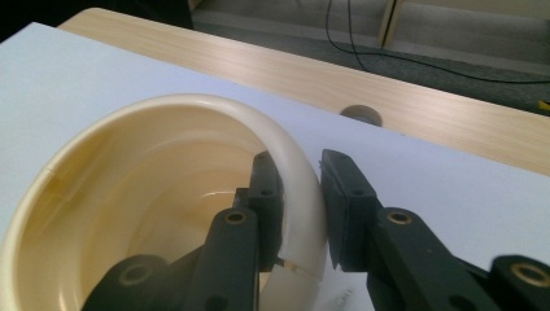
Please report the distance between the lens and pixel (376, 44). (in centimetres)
That's 139.7 centimetres.
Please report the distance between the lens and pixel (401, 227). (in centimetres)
That's 6.5 centimetres.
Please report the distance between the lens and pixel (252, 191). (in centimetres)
That's 7.9 centimetres.
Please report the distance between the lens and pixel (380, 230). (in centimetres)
That's 6.6 centimetres.
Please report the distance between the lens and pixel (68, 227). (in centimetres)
That's 14.1 centimetres.
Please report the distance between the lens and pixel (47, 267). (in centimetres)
That's 12.2 centimetres.
